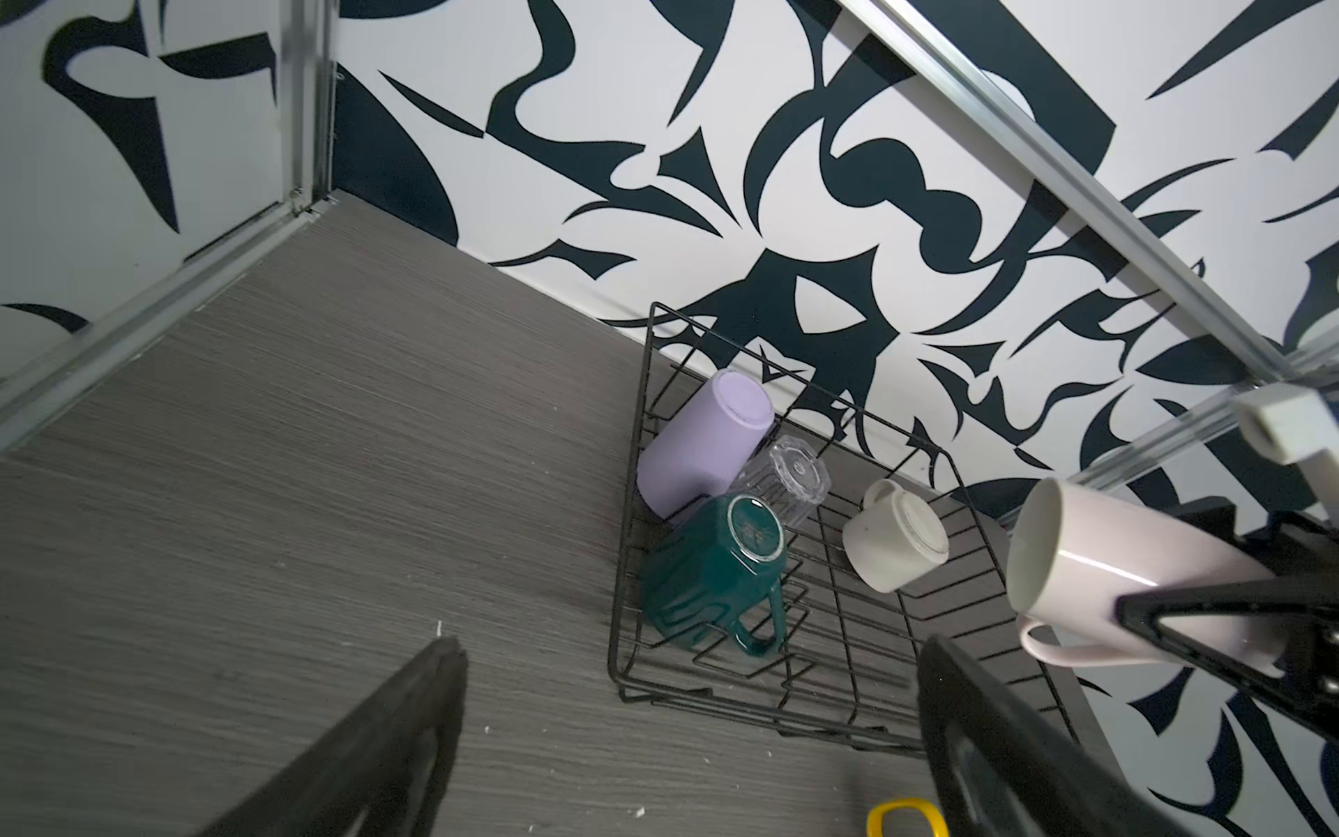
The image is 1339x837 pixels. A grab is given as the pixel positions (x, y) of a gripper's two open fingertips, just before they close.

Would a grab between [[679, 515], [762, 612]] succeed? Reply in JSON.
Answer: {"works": true}

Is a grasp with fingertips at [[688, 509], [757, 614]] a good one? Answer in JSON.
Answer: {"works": true}

